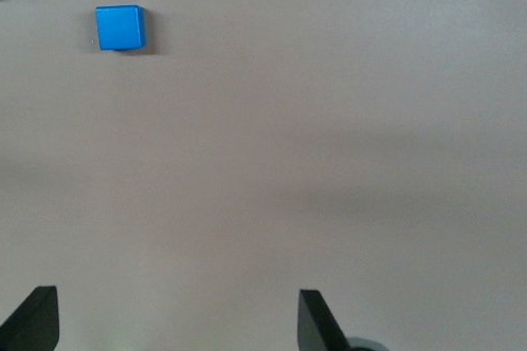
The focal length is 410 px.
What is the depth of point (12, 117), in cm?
56.4
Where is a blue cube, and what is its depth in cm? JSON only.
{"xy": [119, 21], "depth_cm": 48.1}
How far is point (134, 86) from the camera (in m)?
0.551
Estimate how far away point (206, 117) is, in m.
0.563
